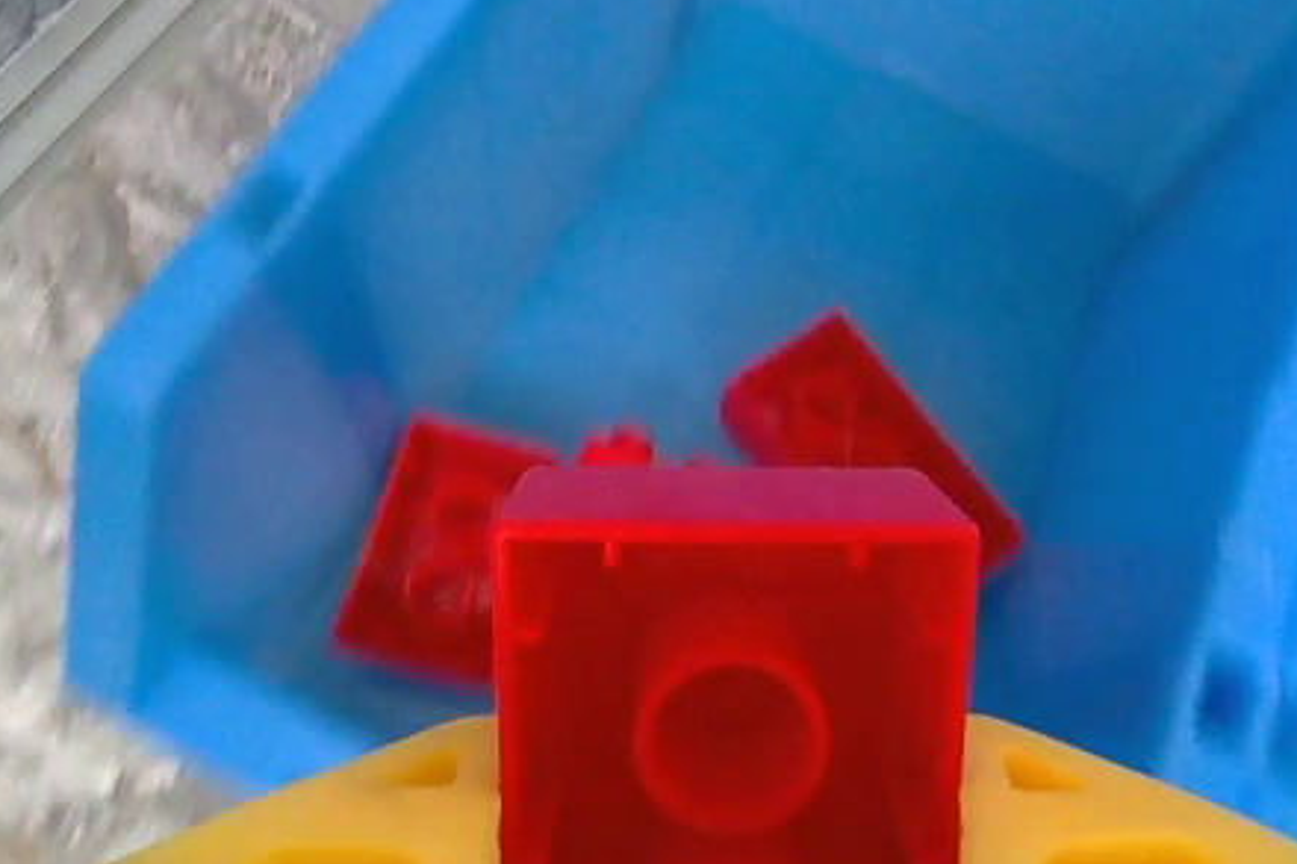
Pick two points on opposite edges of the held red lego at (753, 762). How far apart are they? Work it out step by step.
Physical size: about 2.3 cm
Endpoints: (502, 762), (962, 762)
Apparent size = 962 - 502 = 460 px
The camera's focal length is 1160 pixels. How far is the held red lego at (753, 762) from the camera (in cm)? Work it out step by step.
Depth = focal length * physical size / apparent size = 1160 * 2.3 / 460 = 5.8 cm
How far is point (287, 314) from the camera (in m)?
0.165
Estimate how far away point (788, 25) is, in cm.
31.2
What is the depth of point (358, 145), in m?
0.161
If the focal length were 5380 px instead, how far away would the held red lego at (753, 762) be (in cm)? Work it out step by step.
Depth = focal length * physical size / apparent size = 5380 * 2.3 / 460 = 26.9 cm
